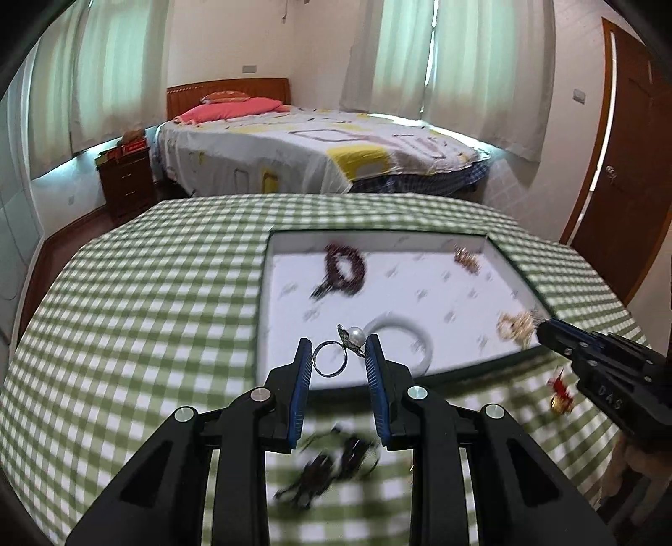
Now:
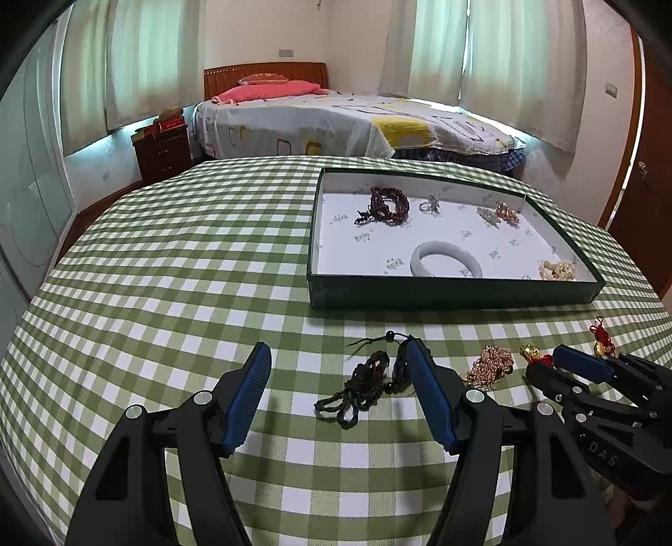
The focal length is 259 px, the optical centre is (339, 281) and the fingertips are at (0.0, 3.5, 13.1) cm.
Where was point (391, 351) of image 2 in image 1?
[337, 447]
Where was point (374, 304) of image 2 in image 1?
[321, 399]
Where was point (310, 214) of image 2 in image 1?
[259, 286]
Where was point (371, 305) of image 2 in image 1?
[319, 400]
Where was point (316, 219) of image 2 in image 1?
[263, 296]
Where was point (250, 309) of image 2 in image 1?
[209, 404]
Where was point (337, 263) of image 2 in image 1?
[286, 350]
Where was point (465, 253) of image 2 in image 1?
[417, 326]
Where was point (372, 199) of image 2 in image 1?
[325, 263]
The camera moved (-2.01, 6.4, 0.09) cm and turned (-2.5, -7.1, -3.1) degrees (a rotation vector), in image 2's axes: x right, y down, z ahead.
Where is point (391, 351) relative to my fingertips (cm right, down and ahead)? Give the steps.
Same point in image 1: (337, 447)
Lens distortion: too large to triangulate
Depth by eye ≈ 16.3 cm
Right of the camera ≈ 3.4 cm
Down from the camera ≈ 4.6 cm
From the fingertips = (right, down, depth) − fingertips = (3.4, 4.6, 16.3) − (0.0, 3.5, 13.1) = (3.4, 1.1, 3.2) cm
Between the fingers? no
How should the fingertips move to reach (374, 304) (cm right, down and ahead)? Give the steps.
Same point in image 1: (321, 399)
Lens distortion: too large to triangulate
Depth by eye ≈ 18.0 cm
Right of the camera = (x − centre x) × depth / focal length = (374 − 339) × 18.0 / 259 = 2.4 cm
Down from the camera = (y − centre y) × depth / focal length = (304 − 281) × 18.0 / 259 = 1.6 cm
From the fingertips = (right, down, depth) − fingertips = (2.4, 1.6, 18.0) − (0.0, 3.5, 13.1) = (2.4, -1.9, 4.9) cm
Between the fingers? no
